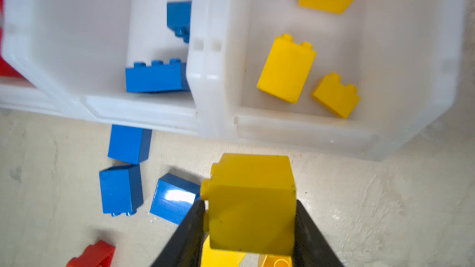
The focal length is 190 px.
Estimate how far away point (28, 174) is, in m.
0.212
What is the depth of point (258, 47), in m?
0.172
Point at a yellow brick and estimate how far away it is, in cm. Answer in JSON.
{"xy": [249, 190], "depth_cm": 8.2}
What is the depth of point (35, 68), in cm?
12.2
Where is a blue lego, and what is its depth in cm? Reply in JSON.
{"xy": [122, 196], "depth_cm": 18.3}
